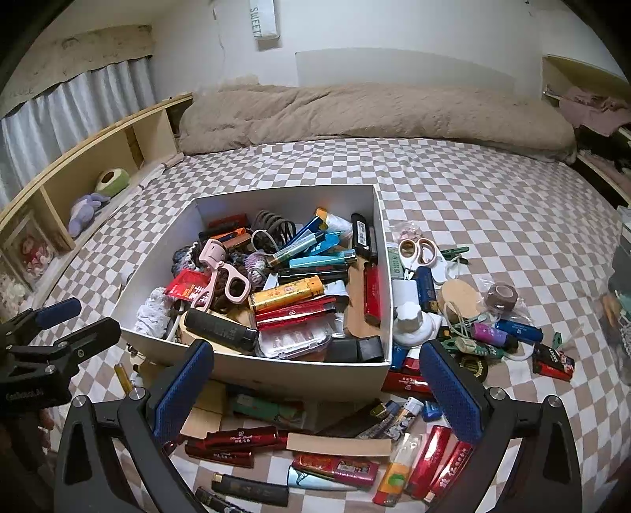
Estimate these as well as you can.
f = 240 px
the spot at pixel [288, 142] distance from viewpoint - 87.3 centimetres
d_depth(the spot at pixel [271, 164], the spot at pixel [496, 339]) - 48.7 centimetres
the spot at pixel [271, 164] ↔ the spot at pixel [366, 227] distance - 51.1 centimetres
